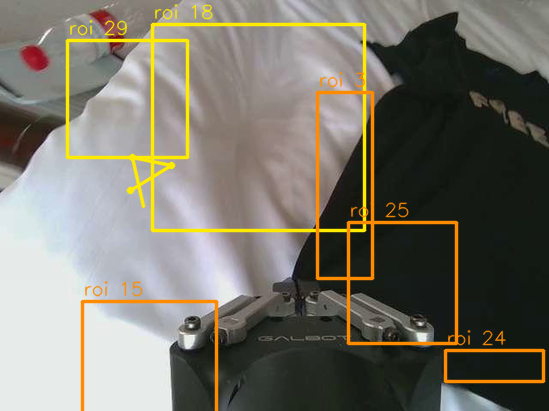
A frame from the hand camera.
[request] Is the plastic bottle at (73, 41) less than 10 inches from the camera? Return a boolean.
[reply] False
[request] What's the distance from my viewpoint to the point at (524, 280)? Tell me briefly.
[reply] Maybe 12.4 inches.
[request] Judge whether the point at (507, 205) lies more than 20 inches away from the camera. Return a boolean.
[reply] False
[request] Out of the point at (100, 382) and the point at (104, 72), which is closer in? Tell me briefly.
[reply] The point at (100, 382), it seems.
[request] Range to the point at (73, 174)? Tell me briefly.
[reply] Maybe 8.6 inches.
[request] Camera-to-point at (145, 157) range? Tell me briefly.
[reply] 9.4 inches, roughly.
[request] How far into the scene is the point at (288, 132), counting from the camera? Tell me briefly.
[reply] Maybe 14.2 inches.
